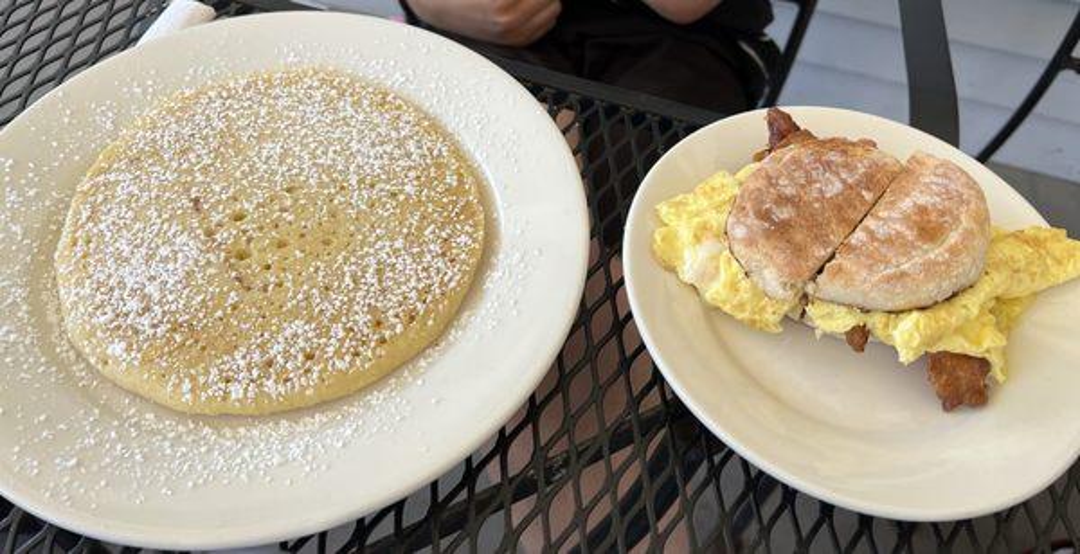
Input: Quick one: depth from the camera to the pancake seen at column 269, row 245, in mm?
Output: About 584 mm from the camera.
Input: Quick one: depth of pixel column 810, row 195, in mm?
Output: About 557 mm from the camera.
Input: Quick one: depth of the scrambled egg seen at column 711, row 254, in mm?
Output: About 570 mm from the camera.
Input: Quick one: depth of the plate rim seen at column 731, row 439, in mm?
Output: About 518 mm from the camera.
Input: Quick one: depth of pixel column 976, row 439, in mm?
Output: About 531 mm from the camera.
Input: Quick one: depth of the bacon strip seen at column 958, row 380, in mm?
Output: About 541 mm from the camera.
